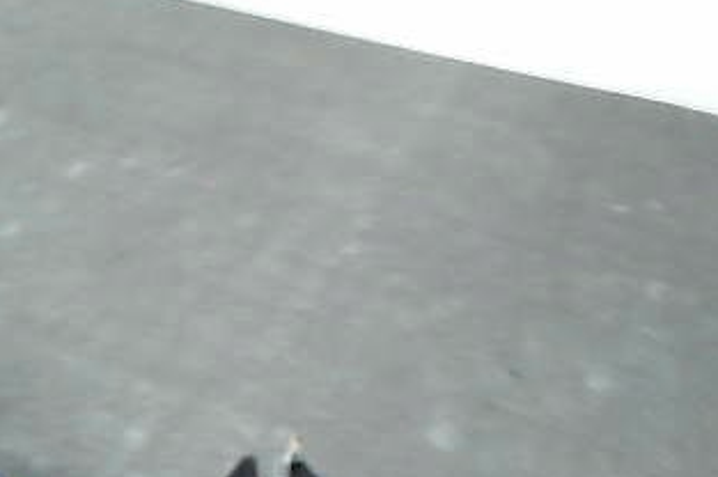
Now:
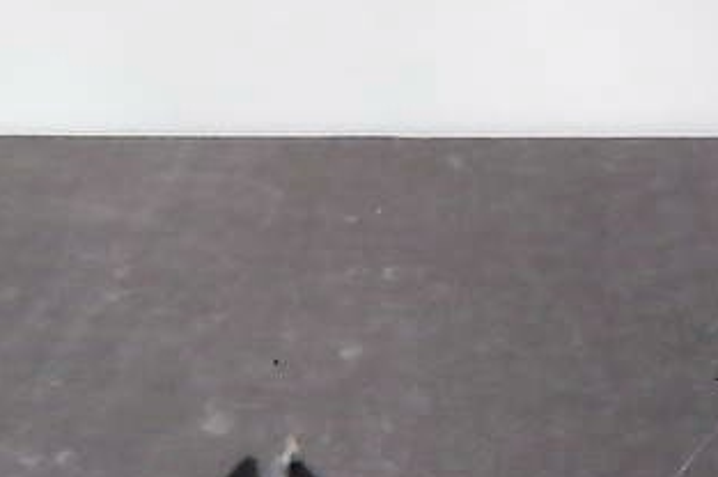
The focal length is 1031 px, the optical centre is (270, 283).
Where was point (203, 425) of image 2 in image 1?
[427, 433]
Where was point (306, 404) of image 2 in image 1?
[542, 438]
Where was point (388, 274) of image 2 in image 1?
[655, 292]
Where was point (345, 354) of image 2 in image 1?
[592, 383]
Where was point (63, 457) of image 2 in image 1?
[282, 435]
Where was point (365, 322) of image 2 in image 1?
[621, 349]
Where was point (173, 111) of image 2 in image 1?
[443, 27]
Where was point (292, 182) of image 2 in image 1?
[561, 145]
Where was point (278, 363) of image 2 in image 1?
[518, 378]
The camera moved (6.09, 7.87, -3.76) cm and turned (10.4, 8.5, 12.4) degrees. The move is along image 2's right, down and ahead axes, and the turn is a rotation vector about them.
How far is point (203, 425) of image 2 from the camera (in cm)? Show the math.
In image 1: (427, 433)
Lens distortion: small
With the camera's turn undone = (427, 433) rotated by (-10.4, -8.5, -12.4) degrees = (327, 604)
Parallax in y = 604 - 425 = 179 px
Pixels from centre = 604 - 283 = 321 px
Depth = (focal length * move down - pixels from centre * move ahead) / parallax = (1031 * 7.87 - 321 * (-3.76)) / 179 = (8113.97 - (-1206.96)) / 179 = 9320.93 / 179 = 52.1 cm
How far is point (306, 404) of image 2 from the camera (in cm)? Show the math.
In image 1: (542, 438)
Lens distortion: small
With the camera's turn undone = (542, 438) rotated by (-10.4, -8.5, -12.4) degrees = (439, 580)
Parallax in y = 580 - 404 = 176 px
Pixels from centre = 580 - 283 = 297 px
Depth = (focal length * move down - pixels from centre * move ahead) / parallax = (1031 * 7.87 - 297 * (-3.76)) / 176 = (8113.97 - (-1116.72)) / 176 = 9230.69 / 176 = 52.4 cm
